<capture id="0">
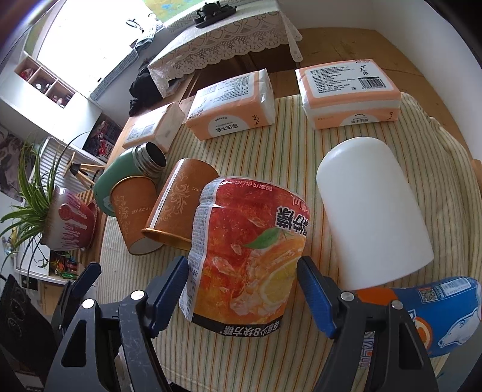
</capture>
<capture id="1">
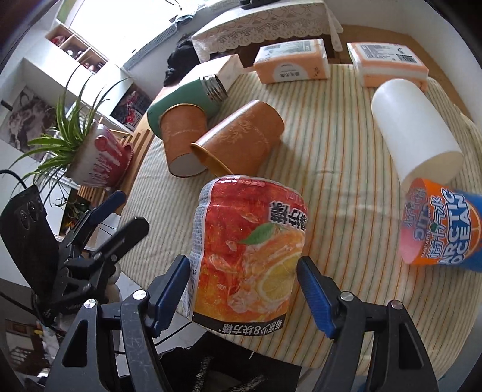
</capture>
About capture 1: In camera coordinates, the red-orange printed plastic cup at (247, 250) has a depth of 10.0 centimetres.
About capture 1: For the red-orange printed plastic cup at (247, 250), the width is 6.7 centimetres.
